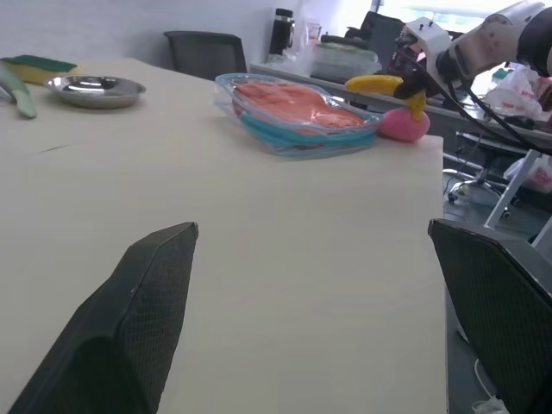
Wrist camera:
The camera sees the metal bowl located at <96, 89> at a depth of 535 millimeters.
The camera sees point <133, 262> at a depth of 70 millimeters.
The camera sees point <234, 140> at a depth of 481 millimeters.
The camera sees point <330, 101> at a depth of 581 millimeters.
